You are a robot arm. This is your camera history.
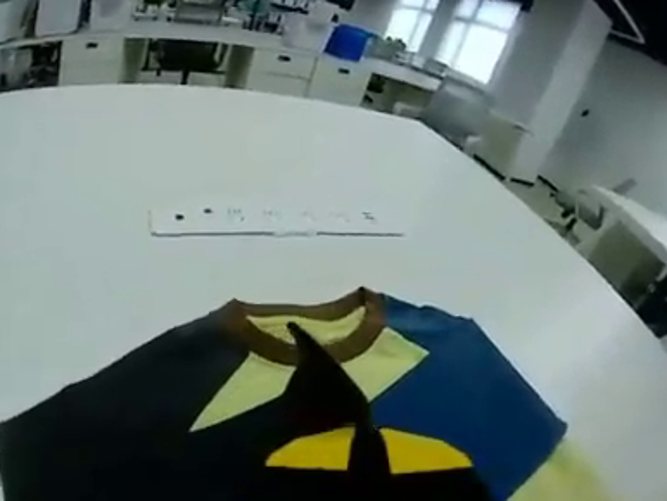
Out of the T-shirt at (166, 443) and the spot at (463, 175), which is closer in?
the T-shirt at (166, 443)
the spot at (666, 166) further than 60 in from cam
yes
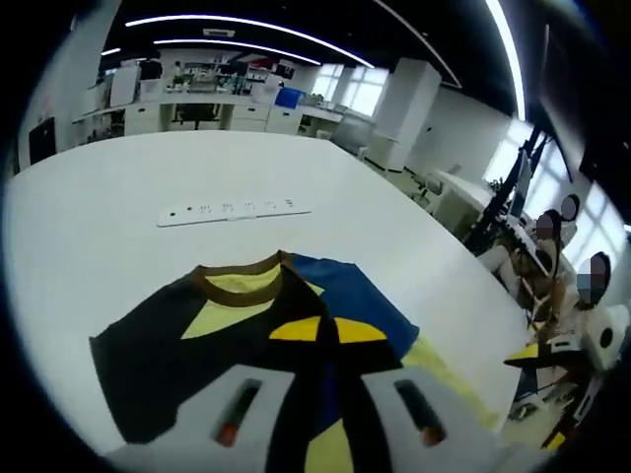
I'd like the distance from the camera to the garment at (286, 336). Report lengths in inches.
3.6 in
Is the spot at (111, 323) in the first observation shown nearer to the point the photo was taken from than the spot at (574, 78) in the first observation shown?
yes
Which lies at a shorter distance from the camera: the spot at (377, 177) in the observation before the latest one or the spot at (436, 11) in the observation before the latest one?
the spot at (377, 177) in the observation before the latest one
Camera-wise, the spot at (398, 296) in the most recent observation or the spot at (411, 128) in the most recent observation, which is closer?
the spot at (398, 296) in the most recent observation
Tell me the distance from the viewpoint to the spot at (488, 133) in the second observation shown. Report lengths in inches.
112.2 in
